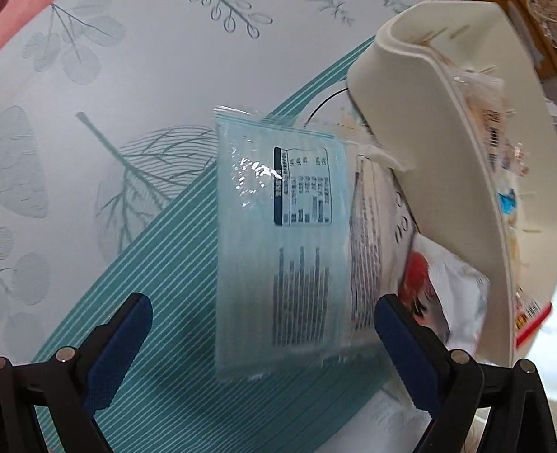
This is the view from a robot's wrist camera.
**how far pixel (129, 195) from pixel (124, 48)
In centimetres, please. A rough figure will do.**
10cm

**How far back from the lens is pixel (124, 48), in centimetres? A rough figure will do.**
13cm

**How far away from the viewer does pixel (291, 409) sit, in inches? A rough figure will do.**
7in

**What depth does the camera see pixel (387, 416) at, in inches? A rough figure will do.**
9in

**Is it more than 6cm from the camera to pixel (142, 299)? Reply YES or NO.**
YES

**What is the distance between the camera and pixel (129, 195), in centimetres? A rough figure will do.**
14cm

